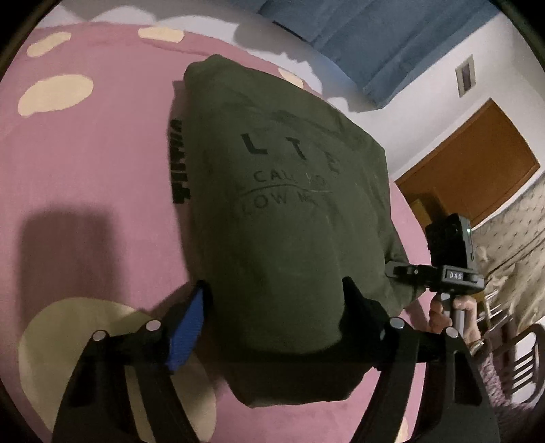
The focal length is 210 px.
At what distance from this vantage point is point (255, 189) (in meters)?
0.103

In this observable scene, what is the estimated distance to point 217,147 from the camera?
0.119 metres

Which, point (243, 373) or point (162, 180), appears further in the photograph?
point (162, 180)

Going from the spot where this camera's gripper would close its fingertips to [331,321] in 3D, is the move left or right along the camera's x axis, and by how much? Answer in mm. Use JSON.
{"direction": "right", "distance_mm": 26}

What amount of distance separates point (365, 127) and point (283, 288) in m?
1.401

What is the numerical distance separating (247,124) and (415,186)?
2.156 m

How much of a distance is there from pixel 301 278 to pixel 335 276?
0.061ft

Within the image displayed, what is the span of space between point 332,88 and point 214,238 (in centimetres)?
103.0

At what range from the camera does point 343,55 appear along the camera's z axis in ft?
1.895

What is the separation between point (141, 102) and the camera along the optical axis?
0.145 metres

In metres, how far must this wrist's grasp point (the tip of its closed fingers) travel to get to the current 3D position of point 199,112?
0.138

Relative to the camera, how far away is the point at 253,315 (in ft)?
0.277

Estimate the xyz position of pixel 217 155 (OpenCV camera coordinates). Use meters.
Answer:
(-0.034, -0.043, 0.116)

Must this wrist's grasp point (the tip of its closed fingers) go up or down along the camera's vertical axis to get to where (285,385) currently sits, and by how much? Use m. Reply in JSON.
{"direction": "down", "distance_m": 0.038}

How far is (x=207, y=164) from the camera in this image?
11.8 cm

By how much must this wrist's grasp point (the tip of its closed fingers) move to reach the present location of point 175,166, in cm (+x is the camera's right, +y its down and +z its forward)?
(-7.2, -7.9, 0.5)

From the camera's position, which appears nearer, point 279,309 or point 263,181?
point 279,309

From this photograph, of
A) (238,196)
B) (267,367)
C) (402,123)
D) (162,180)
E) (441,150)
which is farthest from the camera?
(441,150)

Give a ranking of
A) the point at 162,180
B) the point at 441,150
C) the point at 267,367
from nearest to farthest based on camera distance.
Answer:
the point at 267,367, the point at 162,180, the point at 441,150

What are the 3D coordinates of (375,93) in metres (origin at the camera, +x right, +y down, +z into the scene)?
(0.495, -0.658, 0.782)

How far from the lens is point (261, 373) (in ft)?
0.258

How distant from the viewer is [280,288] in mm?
85

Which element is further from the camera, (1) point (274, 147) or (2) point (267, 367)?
(1) point (274, 147)

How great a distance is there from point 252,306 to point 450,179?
216.1 centimetres

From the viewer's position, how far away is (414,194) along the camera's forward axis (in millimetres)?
1717

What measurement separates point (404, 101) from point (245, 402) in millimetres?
1563

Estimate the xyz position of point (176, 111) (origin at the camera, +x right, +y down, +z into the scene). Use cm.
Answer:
(-9.7, -11.4, 16.6)
